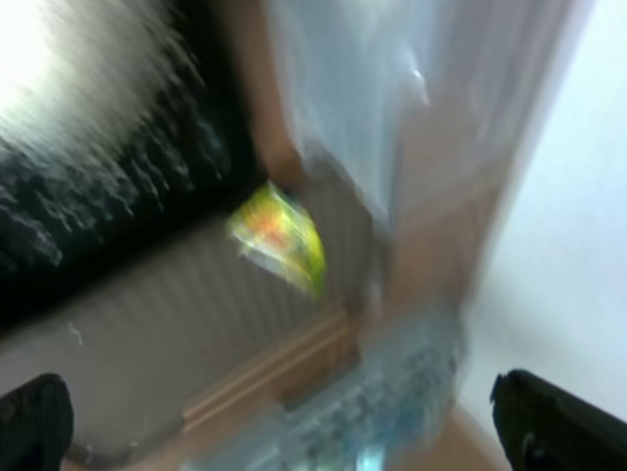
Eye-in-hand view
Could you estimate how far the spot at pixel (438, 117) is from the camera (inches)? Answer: 17.6 inches.
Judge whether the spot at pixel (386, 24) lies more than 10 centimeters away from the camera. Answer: Yes.
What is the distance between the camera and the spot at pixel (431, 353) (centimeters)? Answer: 75.6 centimeters.
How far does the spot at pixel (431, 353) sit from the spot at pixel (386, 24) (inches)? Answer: 22.3 inches.
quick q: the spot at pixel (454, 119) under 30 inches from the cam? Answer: Yes.
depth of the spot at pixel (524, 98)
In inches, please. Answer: 20.8 inches.
